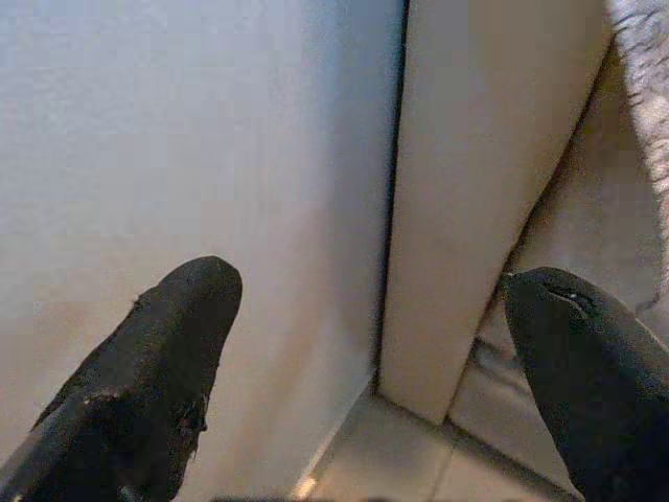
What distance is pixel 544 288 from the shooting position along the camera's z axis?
0.087 m

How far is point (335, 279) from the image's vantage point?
0.424 meters

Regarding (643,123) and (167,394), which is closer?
(167,394)

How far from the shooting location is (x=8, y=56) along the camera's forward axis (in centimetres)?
12.7

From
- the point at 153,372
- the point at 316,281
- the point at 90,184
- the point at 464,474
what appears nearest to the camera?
the point at 153,372

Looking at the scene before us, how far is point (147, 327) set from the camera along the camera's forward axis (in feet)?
0.230

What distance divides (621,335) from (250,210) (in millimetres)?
214

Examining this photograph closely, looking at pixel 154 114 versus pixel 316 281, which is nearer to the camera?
pixel 154 114

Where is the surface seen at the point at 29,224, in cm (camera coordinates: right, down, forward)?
(-10.9, -1.1, 14.8)

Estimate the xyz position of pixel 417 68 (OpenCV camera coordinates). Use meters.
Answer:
(0.061, -0.149, 0.339)

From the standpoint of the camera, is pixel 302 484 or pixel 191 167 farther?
pixel 302 484

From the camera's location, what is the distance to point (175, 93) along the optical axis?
17.8 centimetres

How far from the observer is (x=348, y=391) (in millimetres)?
651

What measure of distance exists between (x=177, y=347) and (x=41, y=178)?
4.56 inches

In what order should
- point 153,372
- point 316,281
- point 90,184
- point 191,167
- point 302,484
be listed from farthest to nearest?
point 302,484 → point 316,281 → point 191,167 → point 90,184 → point 153,372

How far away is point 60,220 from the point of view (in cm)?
15.7

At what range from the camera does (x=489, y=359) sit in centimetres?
64.2

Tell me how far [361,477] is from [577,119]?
716mm

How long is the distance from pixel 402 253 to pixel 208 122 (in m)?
0.340

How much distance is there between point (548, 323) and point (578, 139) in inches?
9.50

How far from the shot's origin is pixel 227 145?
0.708 ft

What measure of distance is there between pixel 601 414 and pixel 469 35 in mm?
294

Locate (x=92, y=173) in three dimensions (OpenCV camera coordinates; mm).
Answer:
(-94, -32, 161)
